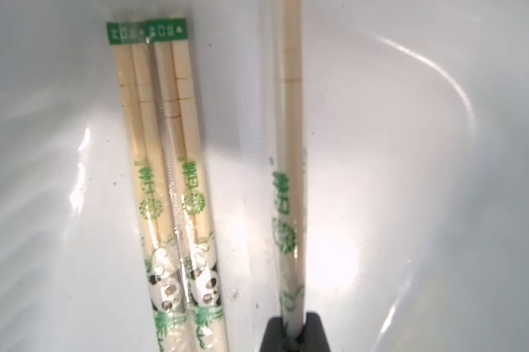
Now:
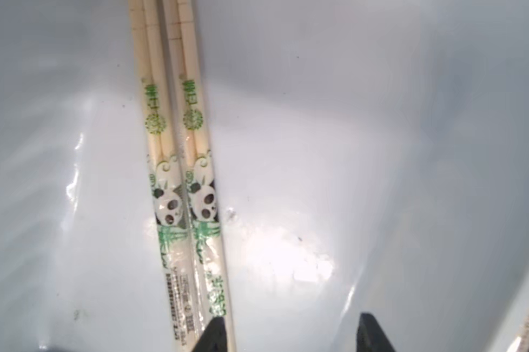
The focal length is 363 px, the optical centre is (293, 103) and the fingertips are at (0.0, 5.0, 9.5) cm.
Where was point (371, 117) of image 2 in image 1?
[390, 188]
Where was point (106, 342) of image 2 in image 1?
out of view
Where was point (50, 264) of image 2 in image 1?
[36, 345]
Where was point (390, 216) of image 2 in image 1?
[410, 293]
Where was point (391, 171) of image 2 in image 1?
[412, 248]
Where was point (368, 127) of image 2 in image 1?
[386, 197]
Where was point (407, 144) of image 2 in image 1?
[431, 221]
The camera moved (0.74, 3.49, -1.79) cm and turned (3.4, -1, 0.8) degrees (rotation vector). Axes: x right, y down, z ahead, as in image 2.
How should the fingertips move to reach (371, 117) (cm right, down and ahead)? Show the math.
Match in image 1: (390, 188)
Lens distortion: small
With the camera's turn undone = (390, 188) rotated by (-3.4, 1, -0.8) degrees = (400, 210)
Shift in y = 210 - 117 = 93 px
Pixels from centre = 210 - 103 = 107 px
Depth = (focal length * move down - pixels from centre * move ahead) / shift = (363 * 3.49 - 107 * (-1.79)) / 93 = (1266.87 - (-191.53)) / 93 = 1458.4 / 93 = 15.7 cm
Right of the camera = (x - centre x) * depth / focal length = (371 - 293) * 15.7 / 363 = 3.4 cm
Down from the camera = (y - centre y) * depth / focal length = (117 - 103) * 15.7 / 363 = 0.6 cm
From the fingertips = (right, down, depth) - fingertips = (3.4, 0.6, 15.7) - (0.0, 5.0, 9.5) = (3.4, -4.4, 6.2) cm
Between the fingers? no
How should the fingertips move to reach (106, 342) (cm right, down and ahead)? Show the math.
Match in image 1: out of view, so can't triangulate
Estimated depth ≈ 16.9 cm
Right of the camera ≈ -8.7 cm
Down from the camera ≈ 10.4 cm
From the fingertips = (right, down, depth) - fingertips = (-8.7, 10.4, 16.9) - (0.0, 5.0, 9.5) = (-8.7, 5.4, 7.4) cm
Between the fingers? no
